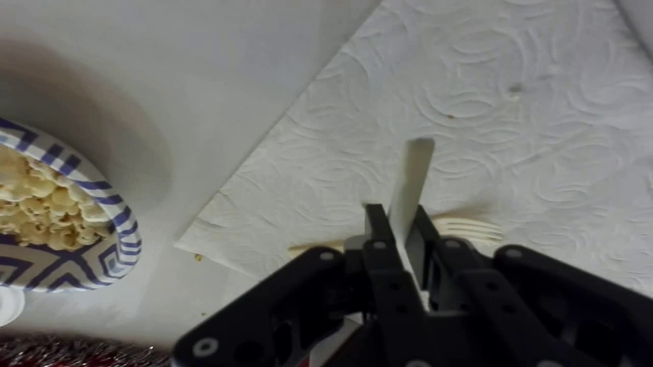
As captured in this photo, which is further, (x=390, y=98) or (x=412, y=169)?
(x=390, y=98)

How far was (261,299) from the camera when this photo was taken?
0.100 metres

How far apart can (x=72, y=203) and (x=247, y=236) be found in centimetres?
11.4

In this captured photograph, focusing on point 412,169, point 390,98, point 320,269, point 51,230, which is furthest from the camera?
point 51,230

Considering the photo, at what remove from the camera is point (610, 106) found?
0.652 ft

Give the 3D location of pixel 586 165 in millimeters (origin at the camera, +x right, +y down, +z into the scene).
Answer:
(153, -12, 223)

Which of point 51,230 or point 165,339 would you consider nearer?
point 51,230

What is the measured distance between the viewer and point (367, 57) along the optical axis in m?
0.183

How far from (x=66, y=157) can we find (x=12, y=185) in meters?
0.068

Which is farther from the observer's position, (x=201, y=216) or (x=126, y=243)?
(x=201, y=216)

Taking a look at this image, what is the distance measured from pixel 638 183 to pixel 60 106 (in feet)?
1.118

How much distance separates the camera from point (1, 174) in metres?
0.216

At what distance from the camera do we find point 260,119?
0.690ft

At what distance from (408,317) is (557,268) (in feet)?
0.188

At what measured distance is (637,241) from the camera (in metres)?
0.269

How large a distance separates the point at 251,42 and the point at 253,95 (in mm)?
29

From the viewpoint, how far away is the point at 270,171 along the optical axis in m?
0.238

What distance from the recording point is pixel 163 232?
0.920 ft

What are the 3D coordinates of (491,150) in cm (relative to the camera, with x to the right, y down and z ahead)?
(9.5, -2.1, 21.9)

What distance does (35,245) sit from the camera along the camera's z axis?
0.264m

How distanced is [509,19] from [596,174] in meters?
0.121

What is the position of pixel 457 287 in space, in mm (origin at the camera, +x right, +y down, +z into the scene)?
(36, 28, 105)

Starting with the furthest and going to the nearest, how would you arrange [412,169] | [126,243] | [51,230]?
1. [51,230]
2. [126,243]
3. [412,169]
